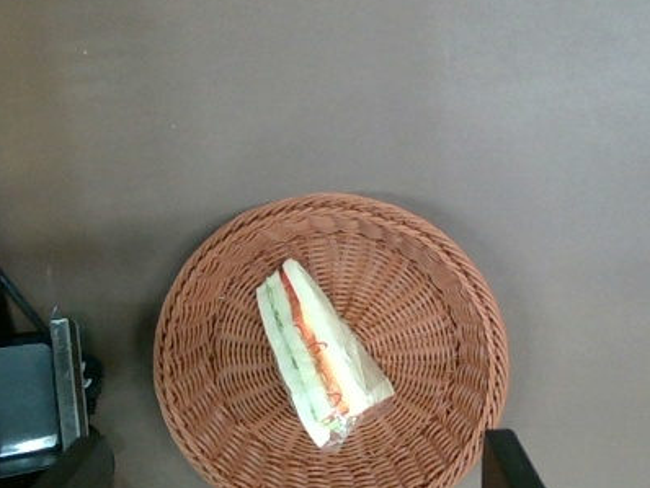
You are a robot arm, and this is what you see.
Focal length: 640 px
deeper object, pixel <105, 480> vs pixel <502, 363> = pixel <502, 363>
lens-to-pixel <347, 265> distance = 55.1 cm
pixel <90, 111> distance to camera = 55.7 cm
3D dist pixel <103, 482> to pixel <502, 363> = 41.9 cm
